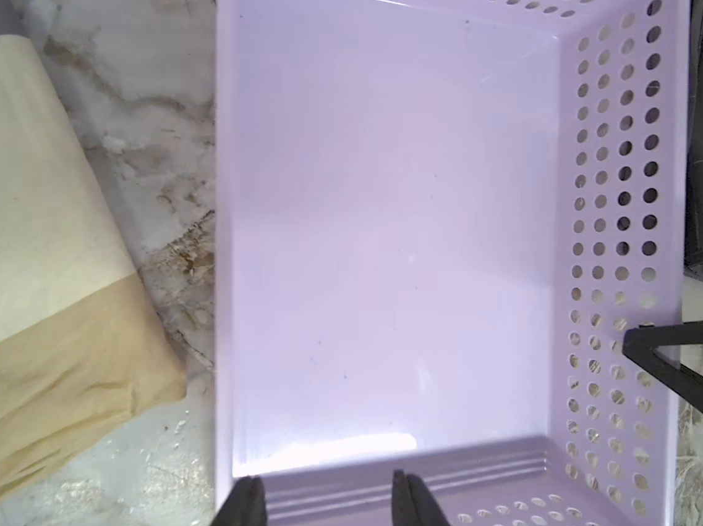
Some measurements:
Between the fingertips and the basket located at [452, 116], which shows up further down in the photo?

The fingertips are further down in the photo.

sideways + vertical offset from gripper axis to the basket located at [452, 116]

The sideways and vertical offset from the gripper's axis to the basket located at [452, 116] is 8.0 cm right and 3.8 cm up.

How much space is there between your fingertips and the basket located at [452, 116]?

From the end effector fingertips to the basket it is 24.3 cm.

